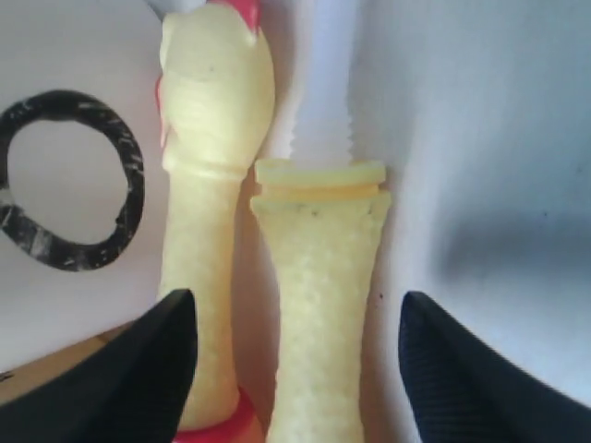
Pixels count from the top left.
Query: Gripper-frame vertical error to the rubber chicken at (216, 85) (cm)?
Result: up: 5.5 centimetres
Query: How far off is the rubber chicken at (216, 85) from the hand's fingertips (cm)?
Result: 7.8 centimetres
